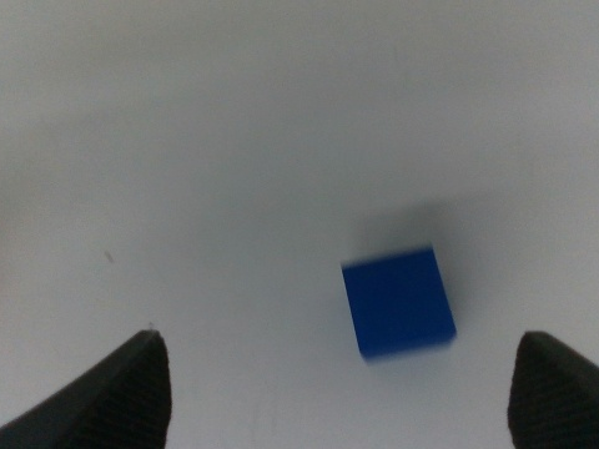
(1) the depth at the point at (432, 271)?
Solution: The distance between the lens and the point at (432, 271) is 29.6 cm.
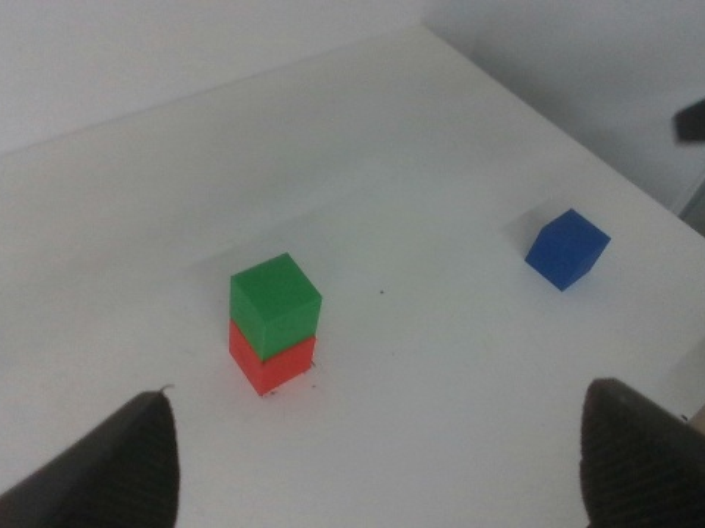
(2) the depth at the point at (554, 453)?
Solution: The distance between the lens and the point at (554, 453) is 53.4 cm.
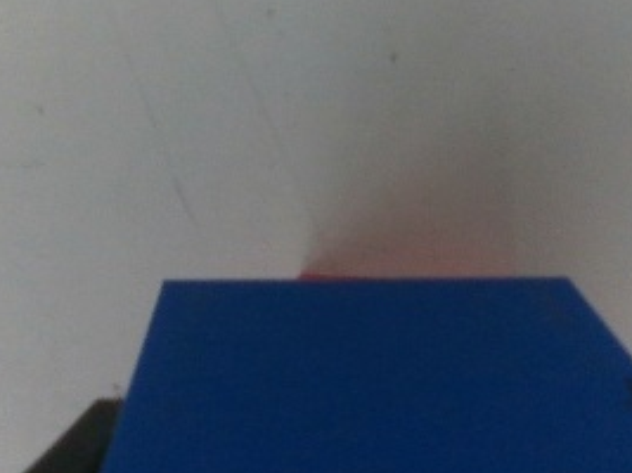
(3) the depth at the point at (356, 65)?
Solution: The distance between the lens and the point at (356, 65) is 23.7 cm.
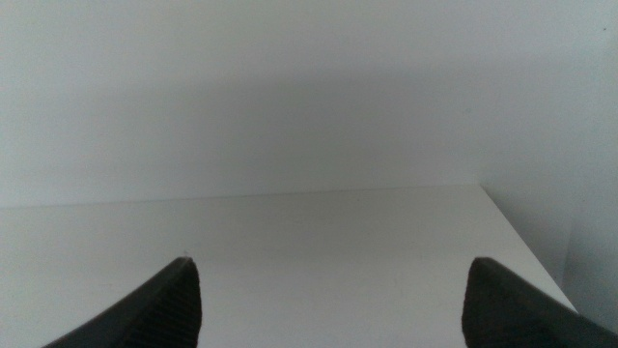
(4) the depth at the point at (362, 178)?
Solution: The distance between the lens and the point at (362, 178) is 65.4 cm.
